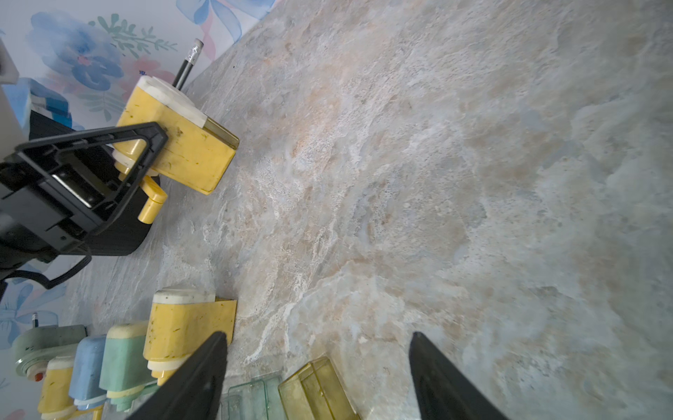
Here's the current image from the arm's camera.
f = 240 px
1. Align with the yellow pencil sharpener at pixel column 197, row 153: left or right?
left
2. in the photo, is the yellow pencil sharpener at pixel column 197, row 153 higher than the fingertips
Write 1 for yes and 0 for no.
1
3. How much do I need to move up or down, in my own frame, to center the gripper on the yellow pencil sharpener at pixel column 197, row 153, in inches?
up: 1.4
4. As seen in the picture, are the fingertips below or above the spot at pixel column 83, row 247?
below
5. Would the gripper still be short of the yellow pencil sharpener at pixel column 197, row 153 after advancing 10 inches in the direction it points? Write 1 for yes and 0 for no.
0
